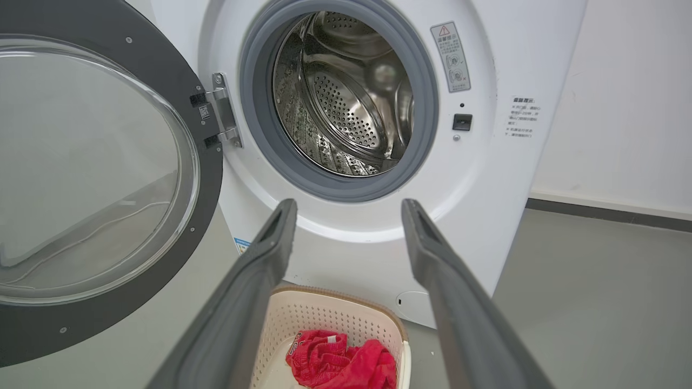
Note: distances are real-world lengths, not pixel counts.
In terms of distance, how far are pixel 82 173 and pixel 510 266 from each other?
955 millimetres

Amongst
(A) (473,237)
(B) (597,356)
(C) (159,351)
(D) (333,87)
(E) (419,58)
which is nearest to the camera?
(E) (419,58)

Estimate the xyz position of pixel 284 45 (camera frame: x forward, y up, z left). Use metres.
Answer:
(0.474, 0.264, 0.106)

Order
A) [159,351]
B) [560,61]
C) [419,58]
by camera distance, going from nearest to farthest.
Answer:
[560,61] → [419,58] → [159,351]

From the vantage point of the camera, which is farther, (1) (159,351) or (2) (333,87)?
(2) (333,87)

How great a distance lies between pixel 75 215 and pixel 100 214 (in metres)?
0.030

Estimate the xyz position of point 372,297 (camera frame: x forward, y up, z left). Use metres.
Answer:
(0.606, -0.238, -0.066)

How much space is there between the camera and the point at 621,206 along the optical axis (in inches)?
32.33

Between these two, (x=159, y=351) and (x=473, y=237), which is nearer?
(x=473, y=237)

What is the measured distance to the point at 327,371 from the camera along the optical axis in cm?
46.9

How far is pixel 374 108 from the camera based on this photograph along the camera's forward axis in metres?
0.781

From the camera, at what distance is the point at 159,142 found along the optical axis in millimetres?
438

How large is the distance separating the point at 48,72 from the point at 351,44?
0.607 metres

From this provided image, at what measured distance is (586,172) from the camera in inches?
32.37

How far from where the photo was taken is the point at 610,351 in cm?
53.4

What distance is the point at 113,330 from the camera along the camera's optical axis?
664mm

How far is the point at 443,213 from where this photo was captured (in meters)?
0.420

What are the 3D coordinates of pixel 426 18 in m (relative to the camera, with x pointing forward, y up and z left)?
(0.312, 0.208, -0.099)

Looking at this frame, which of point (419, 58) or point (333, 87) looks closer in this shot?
point (419, 58)

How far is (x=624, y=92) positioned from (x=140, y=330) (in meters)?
1.434

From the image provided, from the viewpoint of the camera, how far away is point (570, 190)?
864 mm

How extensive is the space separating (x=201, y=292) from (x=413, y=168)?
68.7 cm

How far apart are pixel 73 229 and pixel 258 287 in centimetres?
48.4
